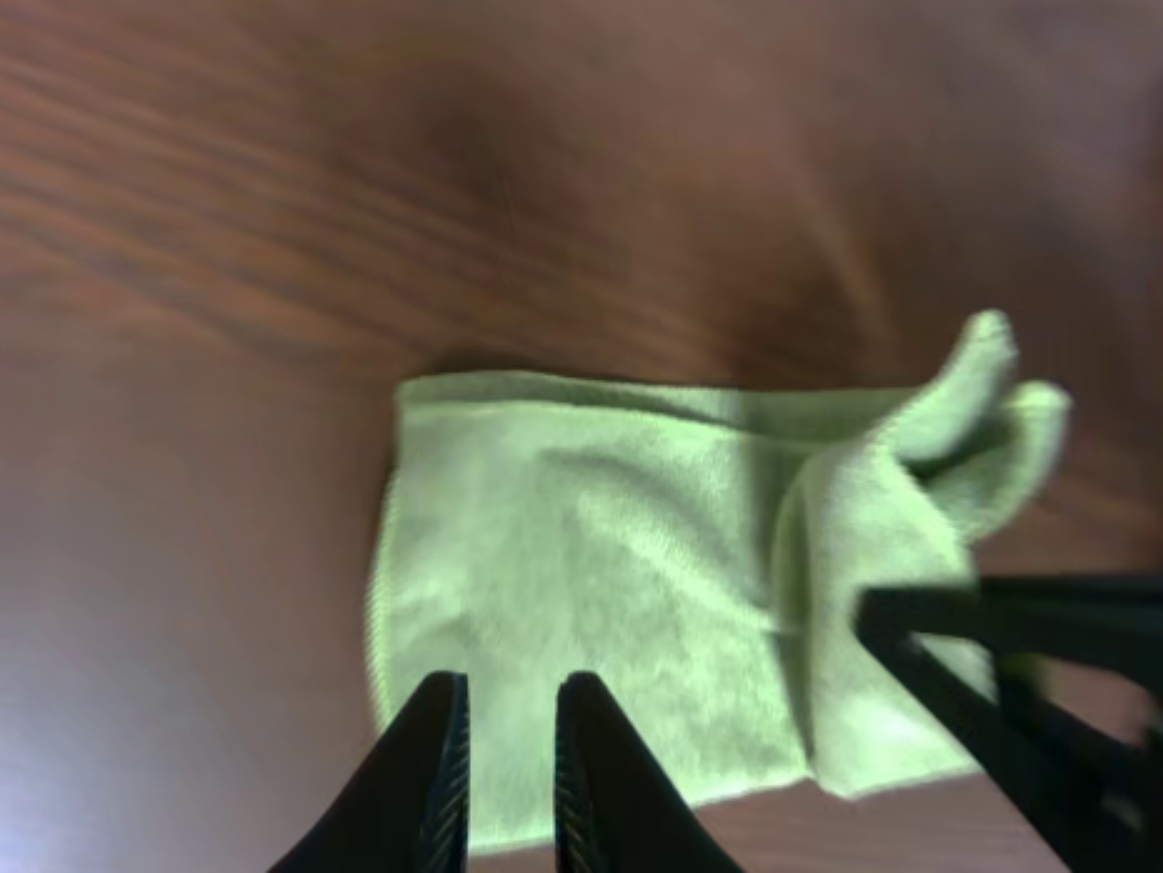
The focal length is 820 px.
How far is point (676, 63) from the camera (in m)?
0.329
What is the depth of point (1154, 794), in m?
0.150
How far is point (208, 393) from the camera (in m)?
0.254
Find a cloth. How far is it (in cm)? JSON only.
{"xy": [641, 531], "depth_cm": 30.0}
